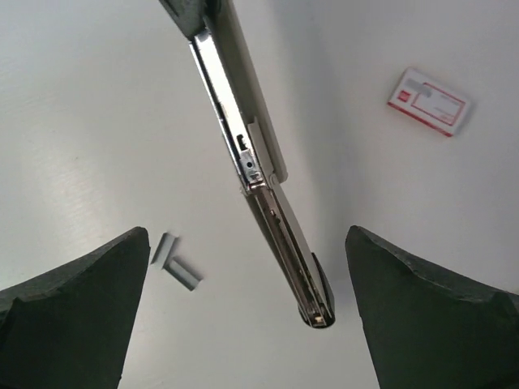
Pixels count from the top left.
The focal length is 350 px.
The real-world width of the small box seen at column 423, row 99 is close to 4.1 cm.
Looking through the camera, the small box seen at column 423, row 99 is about 33.0 cm away.
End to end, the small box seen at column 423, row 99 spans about 7.0 cm.
